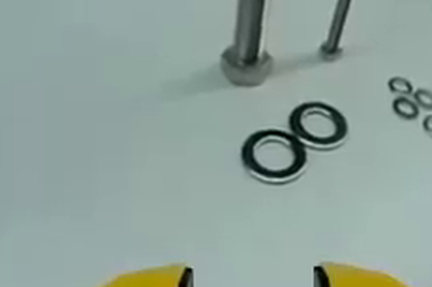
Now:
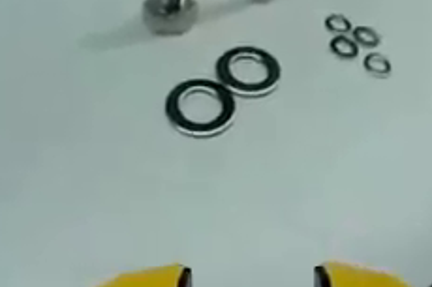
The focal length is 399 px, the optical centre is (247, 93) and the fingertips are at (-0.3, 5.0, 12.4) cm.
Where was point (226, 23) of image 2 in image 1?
[298, 78]
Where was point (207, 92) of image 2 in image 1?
[281, 142]
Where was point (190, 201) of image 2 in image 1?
[259, 243]
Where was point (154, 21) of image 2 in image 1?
[232, 72]
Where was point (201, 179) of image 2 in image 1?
[270, 223]
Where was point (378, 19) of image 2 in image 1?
out of view
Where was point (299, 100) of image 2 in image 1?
[364, 155]
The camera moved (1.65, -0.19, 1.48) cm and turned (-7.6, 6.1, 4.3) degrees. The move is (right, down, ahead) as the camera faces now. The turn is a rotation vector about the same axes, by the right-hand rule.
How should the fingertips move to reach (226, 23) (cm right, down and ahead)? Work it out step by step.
Match in image 1: (298, 78)
Lens distortion: small
With the camera's turn undone = (298, 78) rotated by (7.6, -6.1, -4.3) degrees = (252, 23)
Shift in x = 252 - 226 = 26 px
Pixels from centre = 252 - 247 = 5 px
Depth = (focal length · move right - pixels from centre · move ahead) / shift = (399 · 1.65 - 5 · 1.48) / 26 = (658.35 - 7.4) / 26 = 650.95 / 26 = 25.0 cm
Right of the camera = (x - centre x) · depth / focal length = (226 - 247) · 25.0 / 399 = -1.3 cm
Down from the camera = (y - centre y) · depth / focal length = (23 - 93) · 25.0 / 399 = -4.4 cm
From the fingertips = (right, down, depth) - fingertips = (-1.3, -4.4, 25.0) - (-0.3, 5.0, 12.4) = (-1.0, -9.4, 12.6) cm
Between the fingers? no
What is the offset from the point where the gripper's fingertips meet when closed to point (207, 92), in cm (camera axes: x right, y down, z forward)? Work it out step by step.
Match in image 1: (281, 142)
Lens distortion: small
With the camera's turn undone = (281, 142) rotated by (7.6, -6.1, -4.3) degrees = (240, 88)
Shift in x = 240 - 207 = 33 px
Pixels from centre = 240 - 247 = -7 px
Depth = (focal length · move right - pixels from centre · move ahead) / shift = (399 · 1.65 - (-7) · 1.48) / 33 = (658.35 - (-10.36)) / 33 = 668.71 / 33 = 20.3 cm
Right of the camera = (x - centre x) · depth / focal length = (207 - 247) · 20.3 / 399 = -2.0 cm
Down from the camera = (y - centre y) · depth / focal length = (92 - 93) · 20.3 / 399 = -0.1 cm
From the fingertips = (right, down, depth) - fingertips = (-2.0, -0.1, 20.3) - (-0.3, 5.0, 12.4) = (-1.7, -5.1, 7.9) cm
Between the fingers? no
